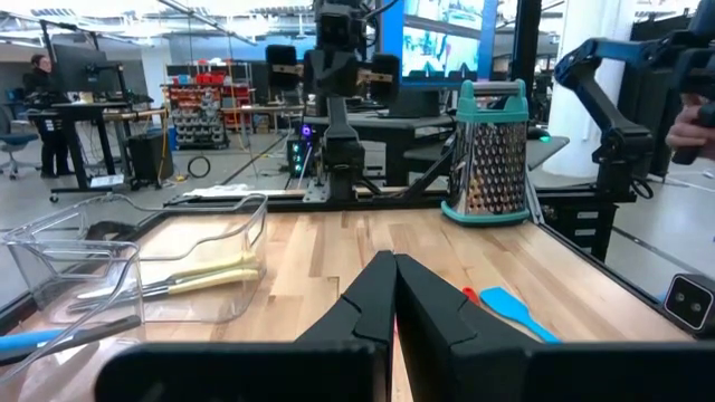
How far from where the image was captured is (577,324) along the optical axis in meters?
0.304

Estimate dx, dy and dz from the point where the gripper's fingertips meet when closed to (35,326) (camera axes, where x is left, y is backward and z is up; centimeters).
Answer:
(31.4, -22.5, -9.5)

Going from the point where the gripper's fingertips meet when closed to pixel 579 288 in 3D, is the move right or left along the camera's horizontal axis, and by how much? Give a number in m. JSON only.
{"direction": "right", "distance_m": 0.202}

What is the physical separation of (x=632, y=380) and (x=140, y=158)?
3.754 meters

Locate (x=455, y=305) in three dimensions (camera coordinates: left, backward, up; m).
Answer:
(-0.019, -0.072, -0.020)

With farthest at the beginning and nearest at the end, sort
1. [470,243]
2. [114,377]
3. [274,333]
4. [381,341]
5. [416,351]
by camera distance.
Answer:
[470,243], [274,333], [416,351], [381,341], [114,377]

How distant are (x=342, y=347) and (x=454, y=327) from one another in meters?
0.034

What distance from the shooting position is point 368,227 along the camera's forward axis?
48.6 cm

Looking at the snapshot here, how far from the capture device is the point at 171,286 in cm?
38.0

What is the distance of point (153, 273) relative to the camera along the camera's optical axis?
0.407 meters

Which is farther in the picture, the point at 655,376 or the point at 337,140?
the point at 337,140

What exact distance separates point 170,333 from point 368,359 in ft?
1.134

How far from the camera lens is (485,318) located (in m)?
0.066

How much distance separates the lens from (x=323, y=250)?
0.435 meters

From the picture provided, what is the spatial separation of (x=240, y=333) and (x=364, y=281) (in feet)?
0.892

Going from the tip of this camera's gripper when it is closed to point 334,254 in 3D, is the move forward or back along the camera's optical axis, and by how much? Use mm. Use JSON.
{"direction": "forward", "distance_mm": 319}

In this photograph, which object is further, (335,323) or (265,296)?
(265,296)

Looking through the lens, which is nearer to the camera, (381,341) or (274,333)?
(381,341)

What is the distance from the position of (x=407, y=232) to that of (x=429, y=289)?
0.392 meters

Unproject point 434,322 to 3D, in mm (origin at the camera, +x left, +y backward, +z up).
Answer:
(-14, -68, -22)

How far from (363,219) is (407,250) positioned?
0.098 metres

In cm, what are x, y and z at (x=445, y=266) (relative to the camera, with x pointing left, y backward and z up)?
(-9.3, -39.8, -6.8)

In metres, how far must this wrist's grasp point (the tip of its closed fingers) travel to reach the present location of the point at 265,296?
0.282

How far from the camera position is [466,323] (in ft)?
0.212

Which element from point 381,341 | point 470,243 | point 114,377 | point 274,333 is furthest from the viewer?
point 470,243

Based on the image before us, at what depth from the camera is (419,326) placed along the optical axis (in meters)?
0.077

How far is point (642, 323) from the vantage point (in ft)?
0.991
